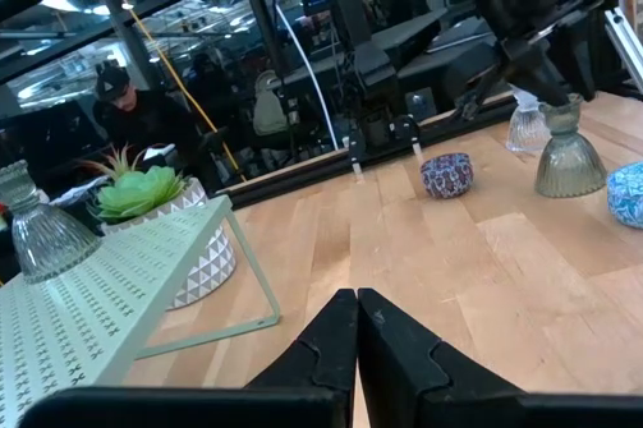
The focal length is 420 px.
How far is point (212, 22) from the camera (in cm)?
280.0
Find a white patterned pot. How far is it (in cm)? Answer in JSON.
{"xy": [212, 270], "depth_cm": 53.0}
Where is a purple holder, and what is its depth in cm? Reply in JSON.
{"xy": [445, 170], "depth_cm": 51.0}
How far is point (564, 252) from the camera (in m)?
0.360
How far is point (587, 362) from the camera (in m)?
0.263
